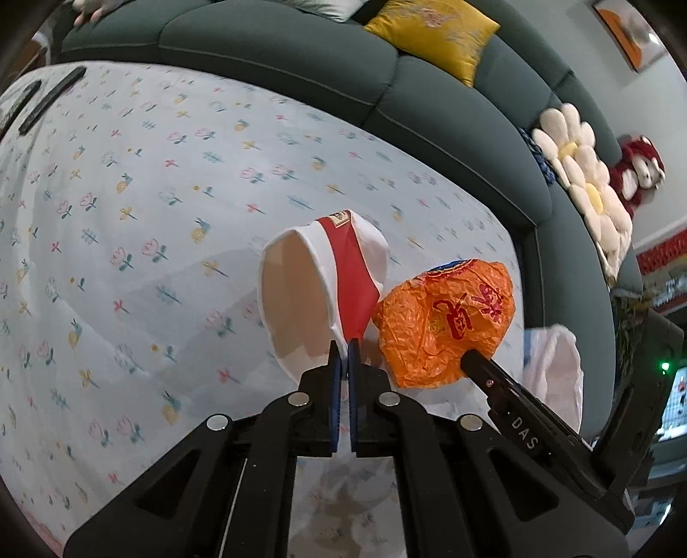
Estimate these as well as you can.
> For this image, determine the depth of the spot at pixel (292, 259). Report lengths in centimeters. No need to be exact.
13 cm
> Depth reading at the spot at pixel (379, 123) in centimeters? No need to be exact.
62 cm
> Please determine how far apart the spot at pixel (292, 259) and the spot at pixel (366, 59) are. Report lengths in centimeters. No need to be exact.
71 cm
